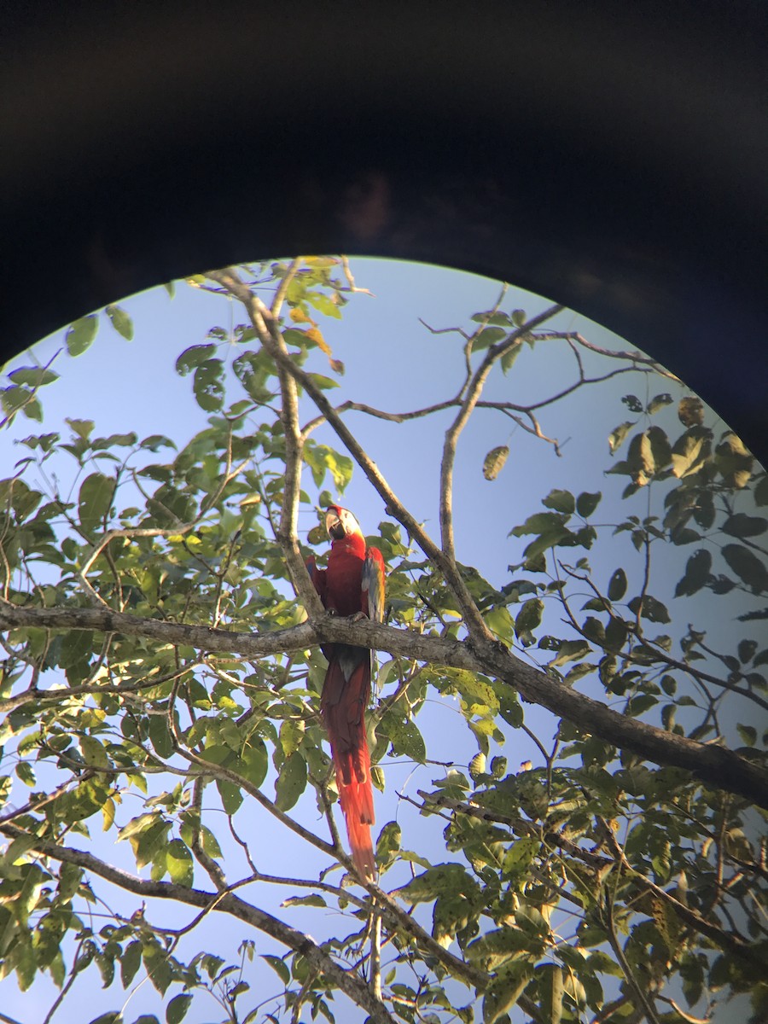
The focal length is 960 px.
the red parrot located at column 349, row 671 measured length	88.8 centimetres
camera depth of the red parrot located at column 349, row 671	232.5 centimetres
